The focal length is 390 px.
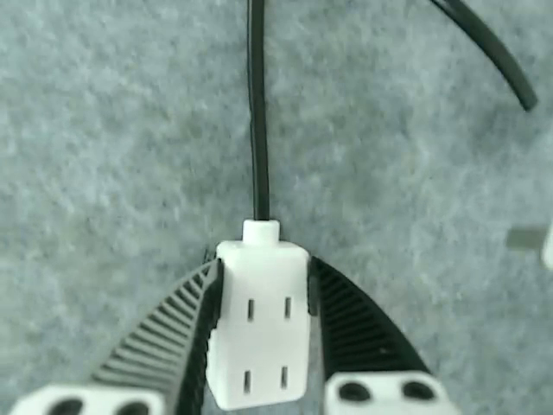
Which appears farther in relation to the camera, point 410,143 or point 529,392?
point 529,392

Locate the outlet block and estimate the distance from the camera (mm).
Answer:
(260,328), 114 mm

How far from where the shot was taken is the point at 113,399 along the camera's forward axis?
2.76 inches

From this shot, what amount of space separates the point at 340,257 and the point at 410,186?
0.034 meters

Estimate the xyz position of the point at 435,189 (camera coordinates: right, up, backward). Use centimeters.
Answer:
(5.6, 0.6, -13.7)

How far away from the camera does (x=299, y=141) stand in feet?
0.410

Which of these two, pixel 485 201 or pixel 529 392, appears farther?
pixel 529 392

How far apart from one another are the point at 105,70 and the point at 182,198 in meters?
0.042

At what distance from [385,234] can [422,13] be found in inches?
2.87

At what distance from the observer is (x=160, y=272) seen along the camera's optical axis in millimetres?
124

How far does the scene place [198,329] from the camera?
3.51 inches

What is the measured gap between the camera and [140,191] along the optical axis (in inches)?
4.68

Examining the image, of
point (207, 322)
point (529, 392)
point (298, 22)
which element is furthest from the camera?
point (529, 392)

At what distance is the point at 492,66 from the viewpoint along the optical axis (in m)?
0.133

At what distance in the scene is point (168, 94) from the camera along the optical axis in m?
0.115

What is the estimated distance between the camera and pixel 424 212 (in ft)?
0.451

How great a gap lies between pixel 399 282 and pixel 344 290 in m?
0.045

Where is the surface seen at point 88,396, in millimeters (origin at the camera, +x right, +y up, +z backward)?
(-34, -34, -71)
